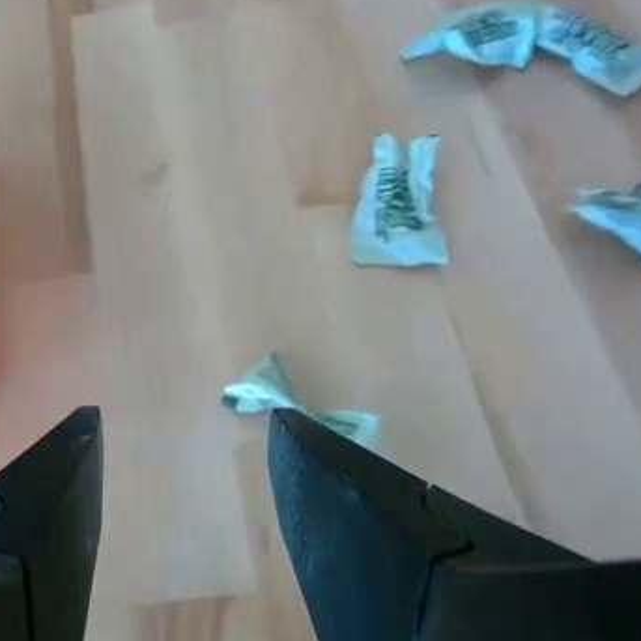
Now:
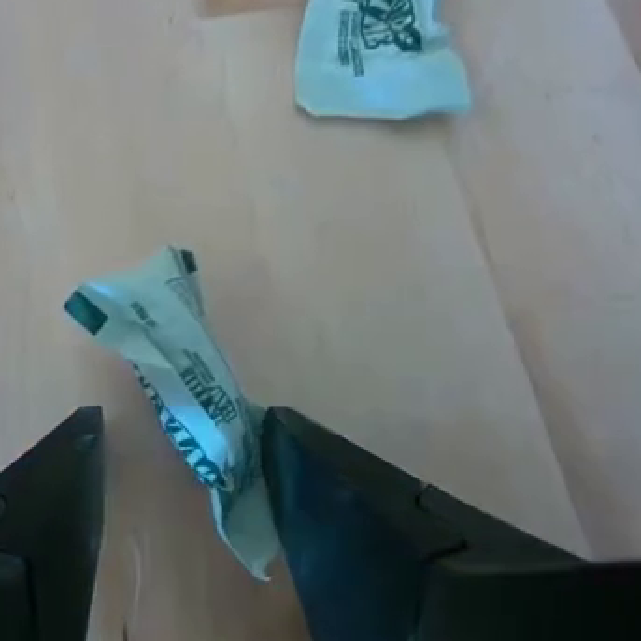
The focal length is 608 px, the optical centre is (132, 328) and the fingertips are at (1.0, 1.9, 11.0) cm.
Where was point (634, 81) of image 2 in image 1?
[548, 250]
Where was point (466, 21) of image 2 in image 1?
[447, 213]
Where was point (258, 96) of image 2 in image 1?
[330, 253]
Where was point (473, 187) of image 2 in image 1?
[452, 304]
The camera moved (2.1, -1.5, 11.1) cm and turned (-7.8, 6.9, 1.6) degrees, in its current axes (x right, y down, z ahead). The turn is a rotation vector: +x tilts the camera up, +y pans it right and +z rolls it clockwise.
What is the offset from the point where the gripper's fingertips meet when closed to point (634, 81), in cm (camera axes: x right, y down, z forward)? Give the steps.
In image 1: (548, 250)
Lens distortion: small
With the camera's turn undone = (548, 250) rotated by (7.8, -6.9, -1.6) degrees = (454, 162)
Shift in x = 454 - 634 = -180 px
Pixels from centre = 454 - 132 = 322 px
Depth = (focal length * move right - pixels from centre * move ahead) / shift = (608 * 2.1 - 322 * 11.1) / (-180) = (1276.8 - 3574.2) / (-180) = -2297.4 / (-180) = 12.8 cm
Right of the camera ~ 10.8 cm
Down from the camera ~ -5.3 cm
Offset = (right, down, depth) - fingertips = (10.8, -5.3, 12.8) - (1.0, 1.9, 11.0) = (9.8, -7.2, 1.8) cm
Between the fingers? no
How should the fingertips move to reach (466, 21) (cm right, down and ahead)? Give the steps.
In image 1: (447, 213)
Lens distortion: small
With the camera's turn undone = (447, 213) rotated by (7.8, -6.9, -1.6) degrees = (364, 125)
Shift in y = 125 - 21 = 104 px
Pixels from centre = 125 - 328 = -203 px
Depth = (focal length * move down - pixels from centre * move ahead) / shift = (608 * (-1.5) - (-203) * 11.1) / 104 = (-912 - (-2253.3)) / 104 = 1341.3 / 104 = 12.9 cm
Right of the camera = (x - centre x) * depth / focal length = (466 - 132) * 12.9 / 608 = 7.1 cm
Down from the camera = (y - centre y) * depth / focal length = (21 - 328) * 12.9 / 608 = -6.5 cm
Offset = (right, down, depth) - fingertips = (7.1, -6.5, 12.9) - (1.0, 1.9, 11.0) = (6.1, -8.4, 1.9) cm
Between the fingers? no
